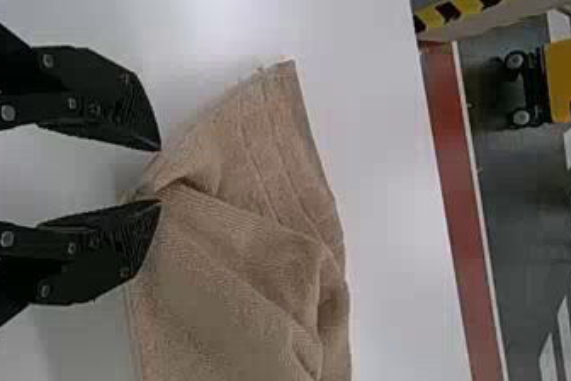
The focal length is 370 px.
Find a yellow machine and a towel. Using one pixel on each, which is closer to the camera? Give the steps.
Yellow machine: at (565, 70), depth: about 319.5 cm
Towel: at (238, 290), depth: about 26.2 cm
Comparison: 26.2 < 319.5
Closer: towel
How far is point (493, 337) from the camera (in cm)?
284.6
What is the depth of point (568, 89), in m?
3.187
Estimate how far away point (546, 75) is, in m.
3.308
